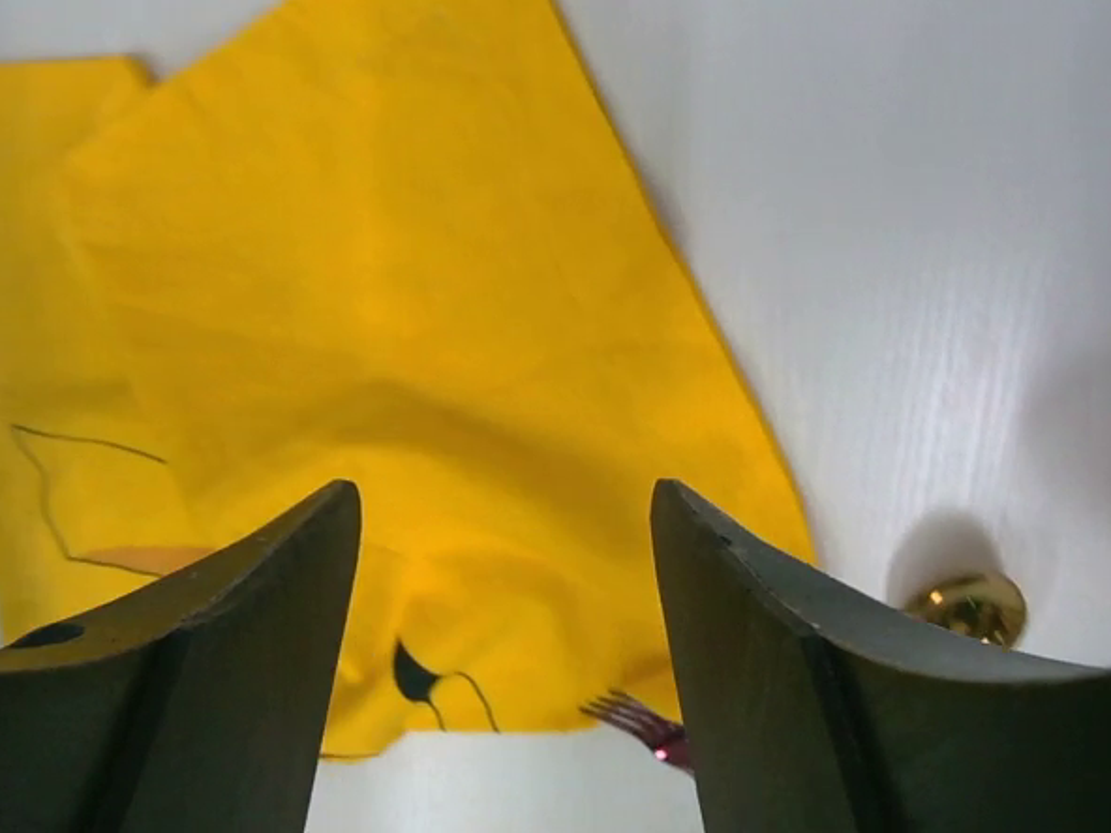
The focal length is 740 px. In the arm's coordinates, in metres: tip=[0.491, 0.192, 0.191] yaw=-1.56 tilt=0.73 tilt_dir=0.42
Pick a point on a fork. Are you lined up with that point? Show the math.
Fork: pixel (616, 710)
Spot straight below the gripper: (642, 360)
Gap right in the picture ~ -0.005 m
Gap up in the picture ~ -0.171 m
Picture right, in the arm's axes = (cos(yaw), sin(yaw)) = (cos(-1.56), sin(-1.56)) = (0.011, -1.000)
Picture up, in the arm's axes = (-sin(yaw), cos(yaw)) = (1.000, 0.011)
Move = gap right * picture right + gap up * picture up = -0.005 * (0.011, -1.000) + (-0.171) * (1.000, 0.011) = (-0.171, 0.003) m
Target = tip + move = (0.491, 0.192) + (-0.171, 0.003) = (0.320, 0.195) m
Length of the move = sqrt((-0.171)**2 + 0.003**2) = 0.171 m
Lined up (within 0.02 m)? 0.171 >= 0.02, so no
